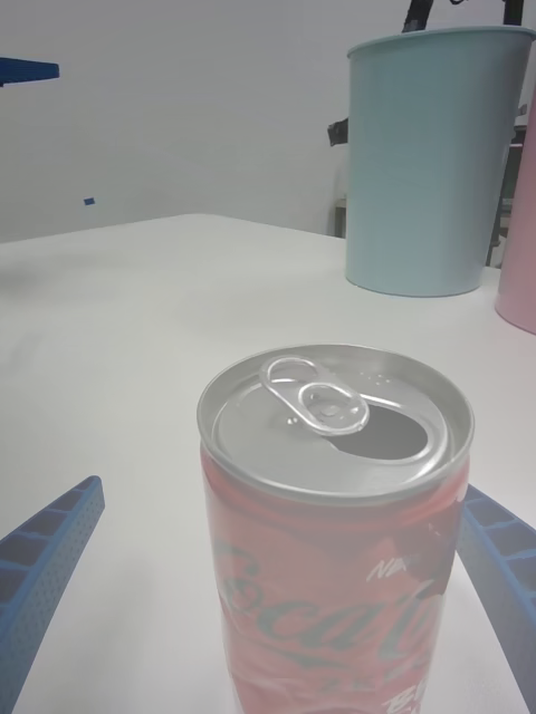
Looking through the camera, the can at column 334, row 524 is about 2.6 inches away.
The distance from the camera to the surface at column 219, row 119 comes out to 59.2 inches.
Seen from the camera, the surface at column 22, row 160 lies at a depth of 46.8 inches.
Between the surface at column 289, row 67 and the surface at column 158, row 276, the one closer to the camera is the surface at column 158, row 276.
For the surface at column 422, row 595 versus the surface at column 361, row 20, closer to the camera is the surface at column 422, row 595.
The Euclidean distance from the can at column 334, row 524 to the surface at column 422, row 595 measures 1.1 inches.
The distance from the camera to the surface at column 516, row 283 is 14.2 inches.
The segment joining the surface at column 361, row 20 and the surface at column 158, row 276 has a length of 71.3 inches.
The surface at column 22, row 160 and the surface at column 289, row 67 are 40.0 inches apart.
